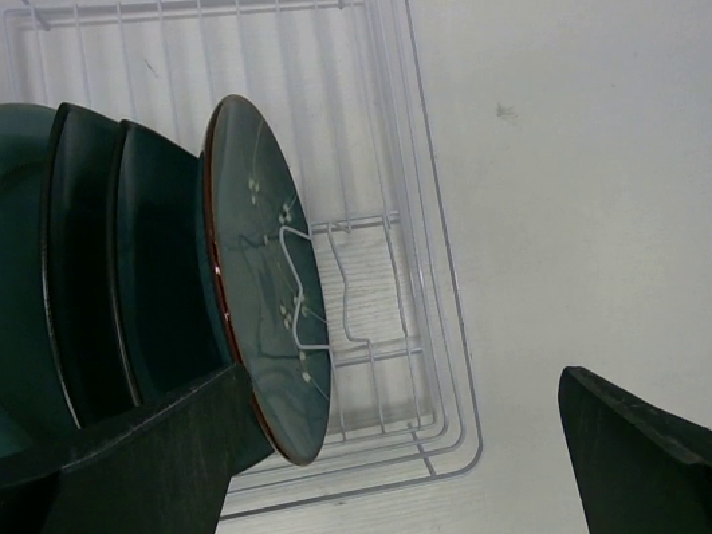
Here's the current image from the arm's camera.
| tool tip to the dish rack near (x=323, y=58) along axis | 364 mm |
| the dark teal plate near (x=31, y=391) forward offset from the jaw tips along the approach axis | 34 mm |
| L/R of the dish rack w.r.t. gripper | left |
